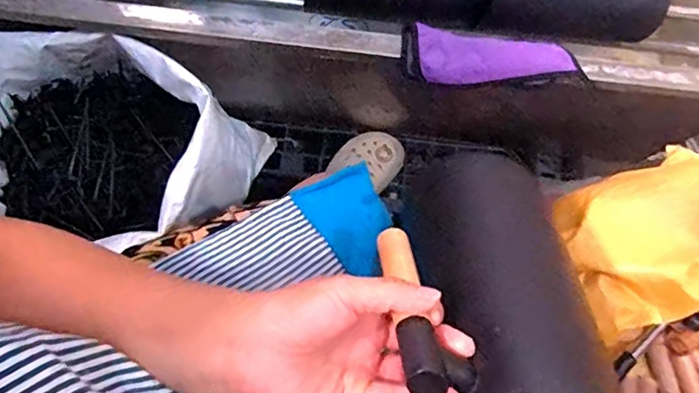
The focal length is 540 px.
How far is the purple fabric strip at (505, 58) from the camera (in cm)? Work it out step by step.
Edge pixels: (401, 51), (585, 79)
True size: about 23.3 cm
Size in the image = sqrt((585 - 401)^2 + (79 - 51)^2) = 186 px
Depth = focal length * true size / size in the image = 540 * 23.3 / 186 = 67.6 cm
